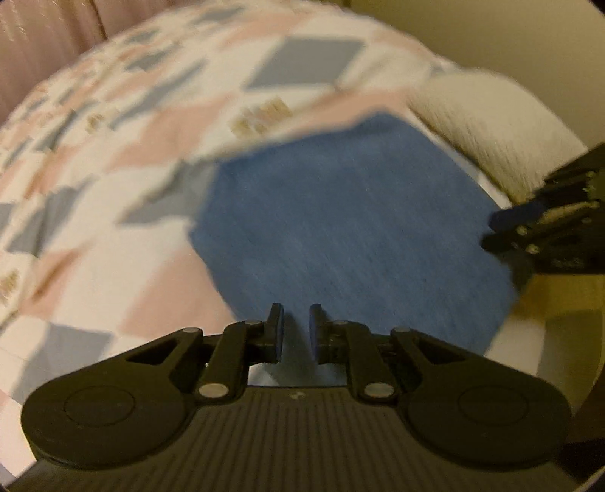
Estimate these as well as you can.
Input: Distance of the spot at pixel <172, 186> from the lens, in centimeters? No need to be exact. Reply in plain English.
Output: The spot at pixel <172, 186> sits 31 centimeters from the camera.
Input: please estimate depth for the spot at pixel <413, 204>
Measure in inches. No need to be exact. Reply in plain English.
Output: The distance between the lens and the spot at pixel <413, 204> is 8 inches.
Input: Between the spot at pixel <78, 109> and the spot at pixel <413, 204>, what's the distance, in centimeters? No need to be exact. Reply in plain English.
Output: The distance separating the spot at pixel <78, 109> and the spot at pixel <413, 204> is roughly 68 centimeters.
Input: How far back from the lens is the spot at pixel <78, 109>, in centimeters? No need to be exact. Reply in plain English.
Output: The camera sees the spot at pixel <78, 109> at a depth of 44 centimeters.
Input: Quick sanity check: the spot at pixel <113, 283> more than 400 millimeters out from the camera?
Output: no
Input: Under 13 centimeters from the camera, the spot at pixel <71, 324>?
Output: no
